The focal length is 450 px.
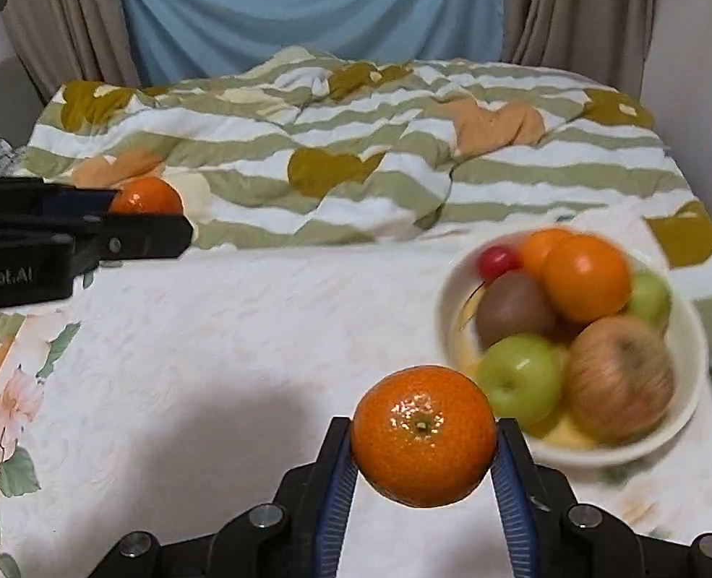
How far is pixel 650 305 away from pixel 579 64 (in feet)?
4.299

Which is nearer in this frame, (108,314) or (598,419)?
(598,419)

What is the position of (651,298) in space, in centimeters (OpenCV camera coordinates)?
(19.5, 0.3, 24.7)

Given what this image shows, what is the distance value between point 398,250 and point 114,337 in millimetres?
273

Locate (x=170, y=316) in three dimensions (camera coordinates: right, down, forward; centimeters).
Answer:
(-16.6, 2.2, 37.0)

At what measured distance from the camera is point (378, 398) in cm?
10.9

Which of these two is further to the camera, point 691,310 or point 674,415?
point 691,310

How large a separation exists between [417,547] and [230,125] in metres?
0.923

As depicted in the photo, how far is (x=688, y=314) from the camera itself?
0.831ft

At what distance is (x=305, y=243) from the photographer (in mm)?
610

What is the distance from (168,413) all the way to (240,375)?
64 mm

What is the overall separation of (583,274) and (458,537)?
172mm

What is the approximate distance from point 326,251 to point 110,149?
0.791 meters

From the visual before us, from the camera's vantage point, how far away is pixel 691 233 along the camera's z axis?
0.464 metres

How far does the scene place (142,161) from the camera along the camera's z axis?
0.881m

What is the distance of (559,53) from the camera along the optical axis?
3.789 ft

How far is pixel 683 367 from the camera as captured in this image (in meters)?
0.242

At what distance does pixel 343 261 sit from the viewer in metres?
0.383

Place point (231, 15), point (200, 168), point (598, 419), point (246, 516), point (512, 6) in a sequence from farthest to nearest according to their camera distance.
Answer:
point (231, 15) > point (512, 6) > point (200, 168) > point (598, 419) > point (246, 516)

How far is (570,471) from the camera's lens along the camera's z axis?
232mm

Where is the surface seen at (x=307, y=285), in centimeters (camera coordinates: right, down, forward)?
(-4.0, -0.3, 36.9)

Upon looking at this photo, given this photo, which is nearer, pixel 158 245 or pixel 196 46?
pixel 158 245

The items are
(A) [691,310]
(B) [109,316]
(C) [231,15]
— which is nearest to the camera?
(A) [691,310]
